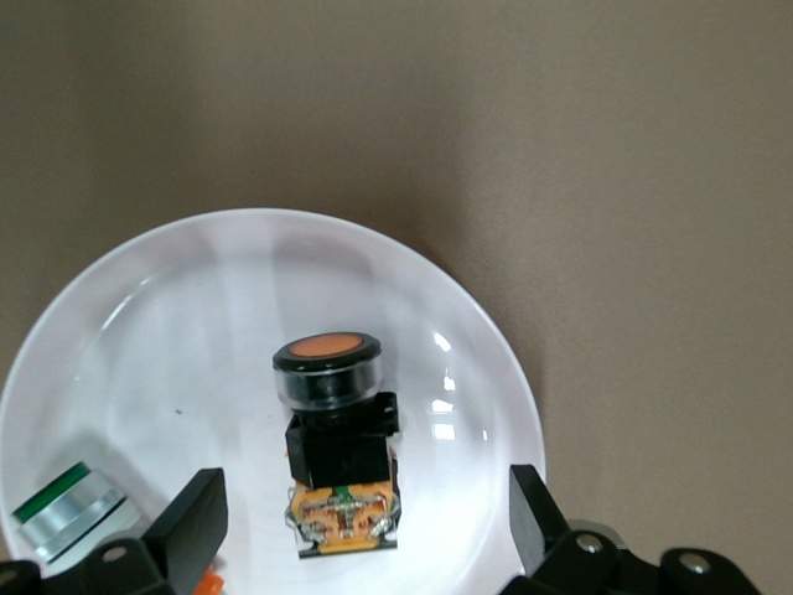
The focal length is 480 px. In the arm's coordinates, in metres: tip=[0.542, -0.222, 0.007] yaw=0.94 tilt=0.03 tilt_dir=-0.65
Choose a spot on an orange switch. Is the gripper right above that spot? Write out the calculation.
Orange switch: at (333, 428)
Spot straight below the gripper: (367, 474)
Gap right in the image ≈ -0.010 m
Gap up in the image ≈ 0.022 m
Image right, in the arm's axes = (cos(yaw), sin(yaw)) = (cos(0.94), sin(0.94)) = (0.590, 0.808)
Image up, in the arm's axes = (-sin(yaw), cos(yaw)) = (-0.808, 0.590)
Move = gap right × image right + gap up × image up = -0.010 × (0.590, 0.808) + 0.022 × (-0.808, 0.590) = (-0.024, 0.005) m
Target = tip + move = (0.542, -0.222) + (-0.024, 0.005) = (0.518, -0.217) m
Distance to move = √((-0.024)² + 0.005²) = 0.025 m
Lined up (within 0.02 m)? 0.025 ≥ 0.02, so no
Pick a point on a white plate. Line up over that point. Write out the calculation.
White plate: at (186, 310)
Spot straight below the gripper: (367, 474)
Gap right in the image ≈ -0.063 m
Gap up in the image ≈ 0.056 m
Image right, in the arm's axes = (cos(yaw), sin(yaw)) = (cos(0.94), sin(0.94)) = (0.590, 0.808)
Image up, in the arm's axes = (-sin(yaw), cos(yaw)) = (-0.808, 0.590)
Move = gap right × image right + gap up × image up = -0.063 × (0.590, 0.808) + 0.056 × (-0.808, 0.590) = (-0.082, -0.018) m
Target = tip + move = (0.542, -0.222) + (-0.082, -0.018) = (0.460, -0.240) m
Distance to move = √((-0.082)² + (-0.018)²) = 0.084 m
Lined up to begin with (within 0.02 m)? 0.084 ≥ 0.02, so no
